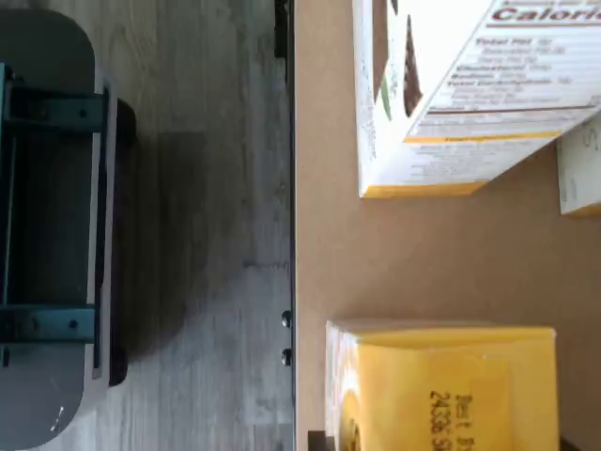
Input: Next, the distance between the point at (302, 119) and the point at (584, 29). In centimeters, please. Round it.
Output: approximately 17 cm
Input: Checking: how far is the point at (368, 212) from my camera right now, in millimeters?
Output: approximately 258 mm
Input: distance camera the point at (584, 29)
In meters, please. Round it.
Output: approximately 0.10 m
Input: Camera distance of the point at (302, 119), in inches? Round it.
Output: approximately 10 in
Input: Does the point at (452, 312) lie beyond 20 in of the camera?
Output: no
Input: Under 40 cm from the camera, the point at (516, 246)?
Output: yes
